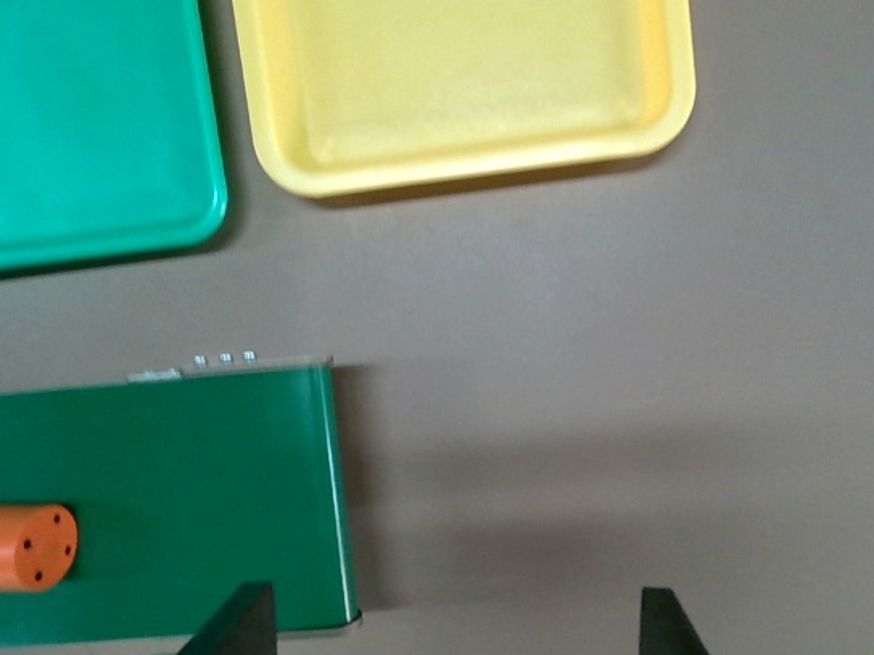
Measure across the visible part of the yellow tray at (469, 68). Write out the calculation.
Real size ≈ 26.6 cm
Opposite edges: (247, 93), (694, 93)
Apparent size = 694 − 247 = 447 px
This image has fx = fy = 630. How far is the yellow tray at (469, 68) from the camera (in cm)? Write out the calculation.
Depth = focal length × real size ÷ apparent size = 630 × 26.6 ÷ 447 = 37.5 cm
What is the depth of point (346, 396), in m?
0.413
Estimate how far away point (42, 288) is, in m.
0.414
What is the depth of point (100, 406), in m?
0.348
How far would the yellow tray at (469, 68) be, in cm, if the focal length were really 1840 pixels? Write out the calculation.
Depth = focal length × real size ÷ apparent size = 1840 × 26.6 ÷ 447 = 109.5 cm
